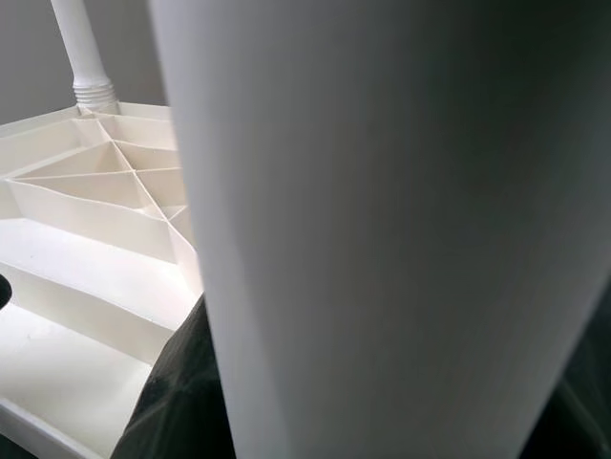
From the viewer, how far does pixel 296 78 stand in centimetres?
4.5

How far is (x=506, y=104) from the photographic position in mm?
42

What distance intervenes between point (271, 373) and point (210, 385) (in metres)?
0.010

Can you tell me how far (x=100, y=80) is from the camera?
454 millimetres

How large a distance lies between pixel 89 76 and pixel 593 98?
0.518 meters

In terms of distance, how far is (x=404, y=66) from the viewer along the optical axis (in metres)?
0.042

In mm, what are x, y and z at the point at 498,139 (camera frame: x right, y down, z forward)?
(22, -9, 43)

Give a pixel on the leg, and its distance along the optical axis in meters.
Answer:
[383,230], 0.049 meters

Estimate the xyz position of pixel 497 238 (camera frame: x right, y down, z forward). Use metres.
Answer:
(0.024, 0.002, 0.048)

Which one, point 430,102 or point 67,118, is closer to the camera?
point 430,102

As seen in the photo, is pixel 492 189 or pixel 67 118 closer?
pixel 492 189

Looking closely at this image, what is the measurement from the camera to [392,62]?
0.042 meters

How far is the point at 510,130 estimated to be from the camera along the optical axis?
0.043m

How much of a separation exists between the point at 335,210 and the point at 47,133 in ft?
1.575

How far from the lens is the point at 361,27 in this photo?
41mm

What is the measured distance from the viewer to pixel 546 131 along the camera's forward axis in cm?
4.3

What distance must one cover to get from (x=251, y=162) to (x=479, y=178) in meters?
0.028

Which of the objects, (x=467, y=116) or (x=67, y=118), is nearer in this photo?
(x=467, y=116)
